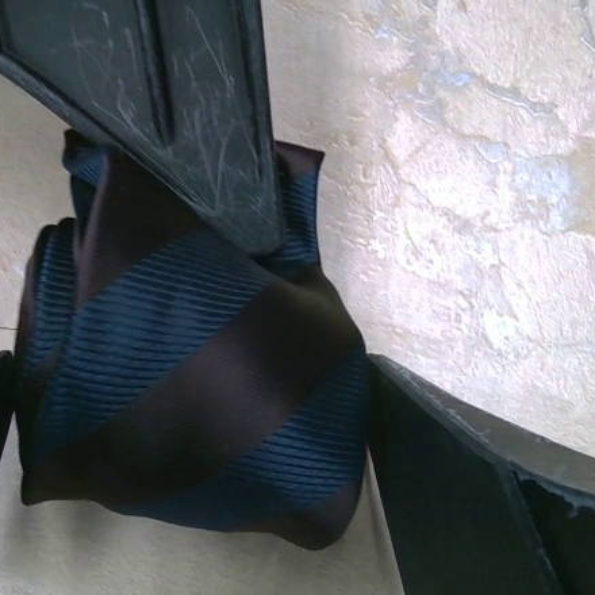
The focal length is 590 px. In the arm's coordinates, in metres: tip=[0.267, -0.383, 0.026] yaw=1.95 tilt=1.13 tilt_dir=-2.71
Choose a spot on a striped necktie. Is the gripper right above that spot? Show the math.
Striped necktie: pixel (192, 388)
Spot straight below the gripper: (185, 368)
Error right in the image ≈ 0.007 m
Error up in the image ≈ -0.008 m
Image right, in the arm's axes = (cos(yaw), sin(yaw)) = (cos(1.95), sin(1.95)) = (-0.370, 0.929)
Image up, in the arm's axes = (-sin(yaw), cos(yaw)) = (-0.929, -0.370)
Move = error right * image right + error up * image up = 0.007 * (-0.370, 0.929) + (-0.008) * (-0.929, -0.370) = (0.005, 0.009) m
Target = tip + move = (0.267, -0.383) + (0.005, 0.009) = (0.272, -0.374) m
Distance to move = sqrt(0.005^2 + 0.009^2) = 0.010 m
Lined up (within 0.02 m)? 0.010 < 0.02, so yes
